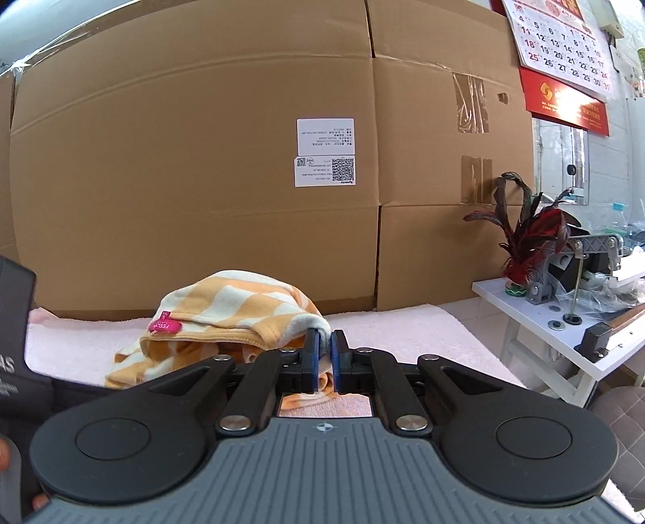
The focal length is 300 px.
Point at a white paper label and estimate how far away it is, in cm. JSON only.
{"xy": [312, 170], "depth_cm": 36.7}
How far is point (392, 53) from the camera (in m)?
0.33
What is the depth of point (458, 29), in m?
0.34
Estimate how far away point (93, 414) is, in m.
0.05
